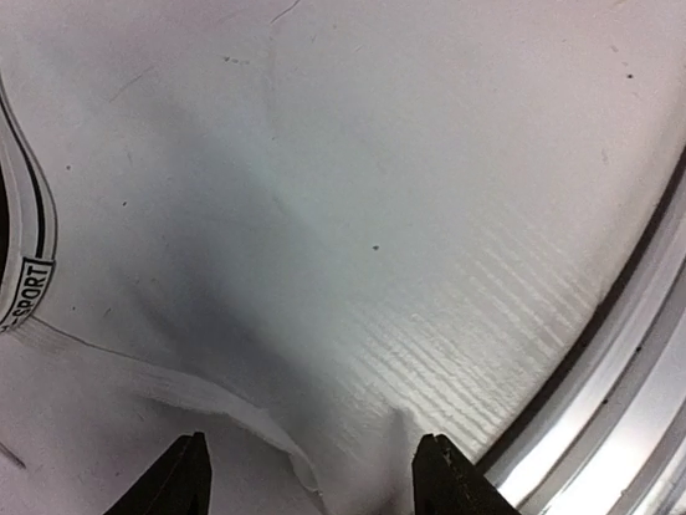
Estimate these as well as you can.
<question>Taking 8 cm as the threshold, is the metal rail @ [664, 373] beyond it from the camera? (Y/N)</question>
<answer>Y</answer>
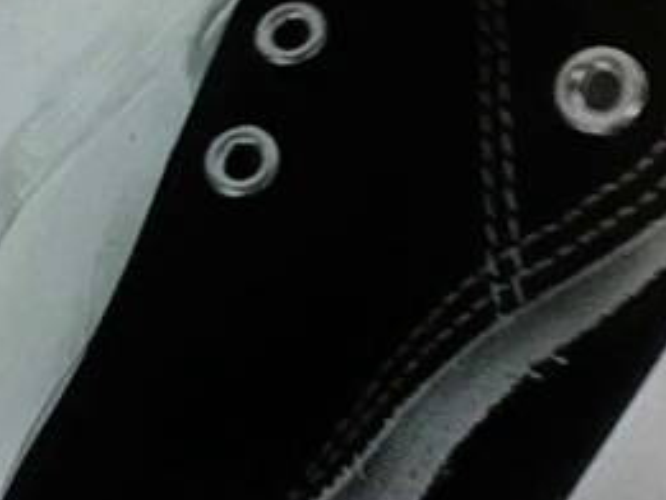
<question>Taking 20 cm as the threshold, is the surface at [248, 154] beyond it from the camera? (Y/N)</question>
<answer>N</answer>
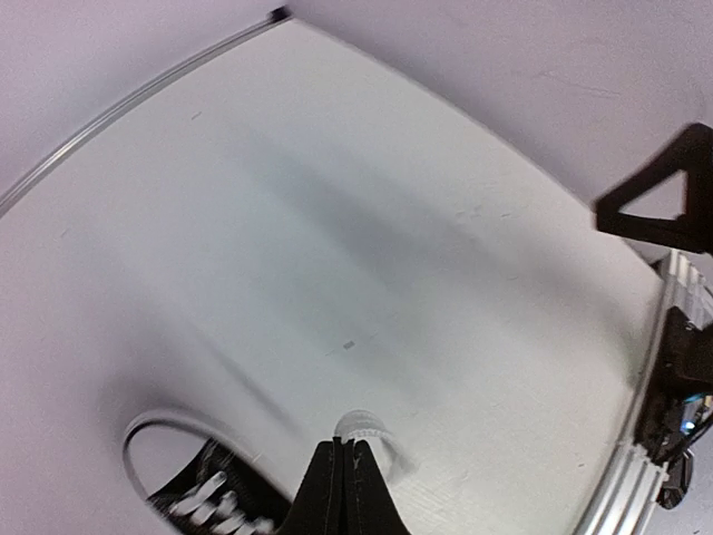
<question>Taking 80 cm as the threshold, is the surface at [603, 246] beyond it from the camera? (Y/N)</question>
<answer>N</answer>
